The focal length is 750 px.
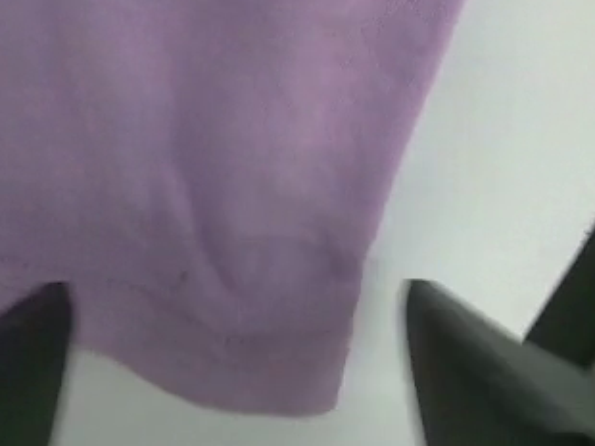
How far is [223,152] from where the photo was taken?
145mm

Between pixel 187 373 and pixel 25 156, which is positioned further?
pixel 187 373

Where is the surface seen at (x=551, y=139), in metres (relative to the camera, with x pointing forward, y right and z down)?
(0.154, 0.050, -0.017)

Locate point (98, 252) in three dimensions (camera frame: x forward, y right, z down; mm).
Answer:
(154, -42, 6)

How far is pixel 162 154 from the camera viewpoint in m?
0.144

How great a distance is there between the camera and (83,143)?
0.140 meters

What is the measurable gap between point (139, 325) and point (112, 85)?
0.186ft

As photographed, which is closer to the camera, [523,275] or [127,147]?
[127,147]

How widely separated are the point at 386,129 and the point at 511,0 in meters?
0.032

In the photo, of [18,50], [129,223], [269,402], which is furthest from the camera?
[269,402]

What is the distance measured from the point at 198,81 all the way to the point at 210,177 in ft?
0.066

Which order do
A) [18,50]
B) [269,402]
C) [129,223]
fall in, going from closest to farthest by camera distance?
[18,50]
[129,223]
[269,402]

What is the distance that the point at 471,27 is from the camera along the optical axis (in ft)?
0.458

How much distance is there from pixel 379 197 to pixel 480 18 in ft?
0.129

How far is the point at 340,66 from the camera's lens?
139 millimetres

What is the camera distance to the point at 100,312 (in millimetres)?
163

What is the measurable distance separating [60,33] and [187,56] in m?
0.022

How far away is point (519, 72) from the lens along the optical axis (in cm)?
14.6

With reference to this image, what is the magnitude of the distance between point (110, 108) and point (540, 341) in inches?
4.44

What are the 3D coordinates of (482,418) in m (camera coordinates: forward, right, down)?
(0.110, 0.026, 0.027)

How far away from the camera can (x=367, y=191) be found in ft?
0.505

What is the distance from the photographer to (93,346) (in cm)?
16.8
